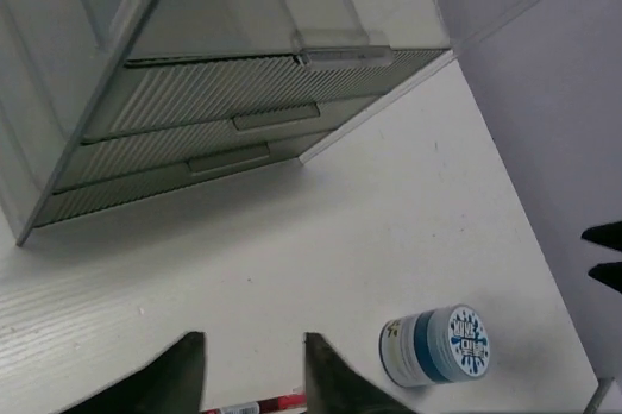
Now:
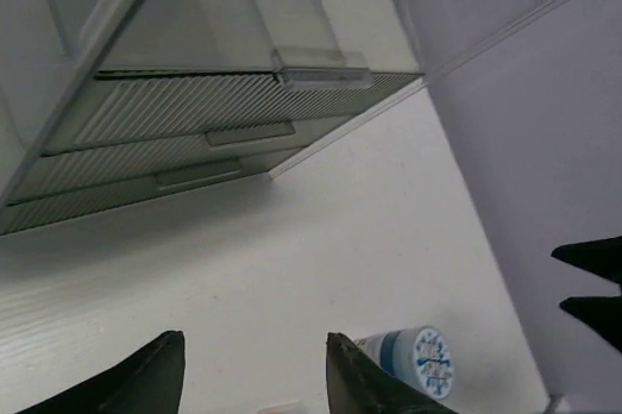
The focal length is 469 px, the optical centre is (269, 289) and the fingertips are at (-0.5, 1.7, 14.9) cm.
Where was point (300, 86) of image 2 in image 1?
[321, 66]
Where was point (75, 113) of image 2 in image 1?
[109, 102]
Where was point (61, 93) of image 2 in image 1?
[95, 83]
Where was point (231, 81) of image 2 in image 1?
[253, 65]
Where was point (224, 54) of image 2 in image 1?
[245, 37]
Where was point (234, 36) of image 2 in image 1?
[255, 19]
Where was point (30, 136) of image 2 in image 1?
[70, 125]
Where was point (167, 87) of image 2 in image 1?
[192, 73]
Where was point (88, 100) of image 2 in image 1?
[120, 89]
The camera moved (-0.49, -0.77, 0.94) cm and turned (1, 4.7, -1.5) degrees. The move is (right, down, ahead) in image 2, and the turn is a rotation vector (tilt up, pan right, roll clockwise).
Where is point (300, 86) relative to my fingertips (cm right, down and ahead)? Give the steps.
In image 1: (321, 66)
Lens distortion: small
Corrected for the turn = (321, 66) rotated by (-1, -4.7, 1.5) degrees = (288, 78)
Shift in x = 288 − 300 = -12 px
Pixels from centre = 288 − 269 = 19 px
Depth = (focal length × move right − pixels from centre × move ahead) ÷ shift = (469 × (-0.49) − 19 × 0.94) ÷ (-12) = (-229.81 − 17.86) ÷ (-12) = -247.67 ÷ (-12) = 20.6 cm
Right of the camera = (x − centre x) × depth ÷ focal length = (300 − 269) × 20.6 ÷ 469 = 1.4 cm
Down from the camera = (y − centre y) × depth ÷ focal length = (86 − 289) × 20.6 ÷ 469 = -8.9 cm
Offset = (right, down, depth) − fingertips = (1.4, -8.9, 20.6) − (-0.5, 1.7, 14.9) = (1.9, -10.6, 5.7) cm
Between the fingers? no
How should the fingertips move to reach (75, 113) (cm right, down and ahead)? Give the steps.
In image 1: (109, 102)
Lens distortion: small
Corrected for the turn = (109, 102) rotated by (-1, -4.7, 1.5) degrees = (71, 101)
Shift in y = 101 − 113 = -12 px
Pixels from centre = 101 − 289 = -188 px
Depth = (focal length × move down − pixels from centre × move ahead) ÷ shift = (469 × (-0.77) − (-188) × 0.94) ÷ (-12) = (-361.13 − (-176.72)) ÷ (-12) = -184.41 ÷ (-12) = 15.4 cm
Right of the camera = (x − centre x) × depth ÷ focal length = (75 − 269) × 15.4 ÷ 469 = -6.4 cm
Down from the camera = (y − centre y) × depth ÷ focal length = (113 − 289) × 15.4 ÷ 469 = -5.8 cm
Offset = (right, down, depth) − fingertips = (-6.4, -5.8, 15.4) − (-0.5, 1.7, 14.9) = (-5.9, -7.5, 0.5) cm
Between the fingers? no
